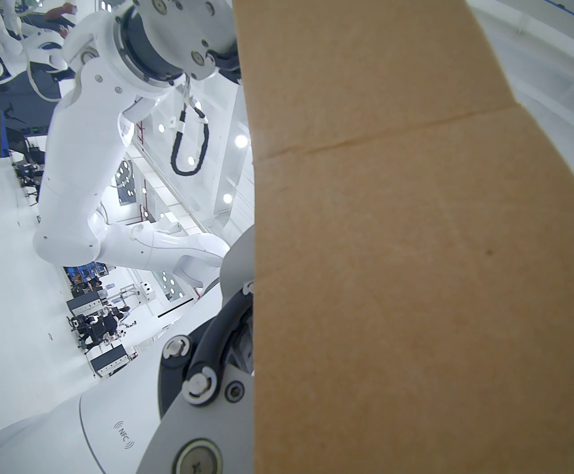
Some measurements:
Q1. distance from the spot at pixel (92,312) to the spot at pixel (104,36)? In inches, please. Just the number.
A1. 280.8

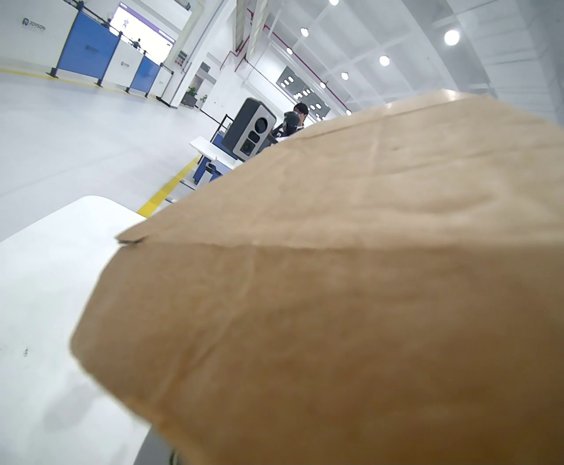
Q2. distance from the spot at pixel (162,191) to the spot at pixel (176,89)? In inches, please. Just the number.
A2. 199.5

